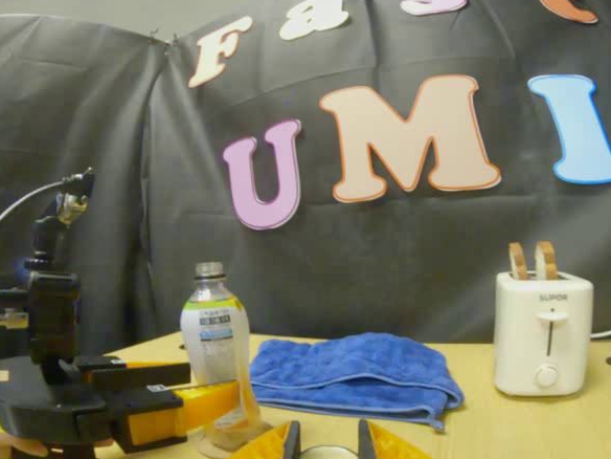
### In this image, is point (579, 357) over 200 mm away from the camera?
yep

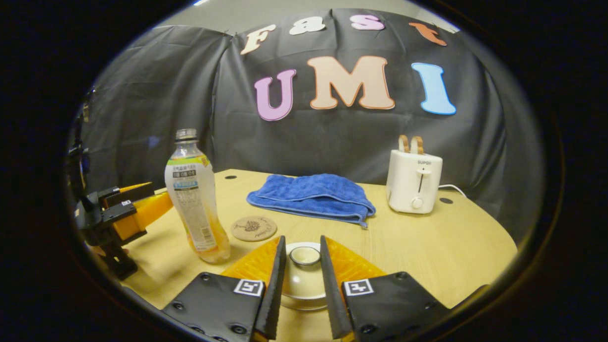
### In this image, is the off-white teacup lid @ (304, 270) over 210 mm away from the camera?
nope

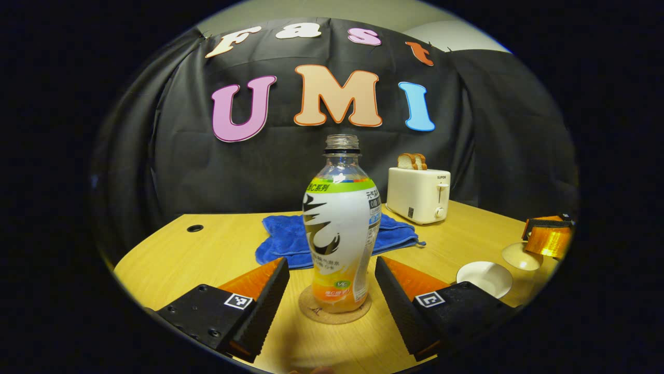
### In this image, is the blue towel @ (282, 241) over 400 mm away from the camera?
nope

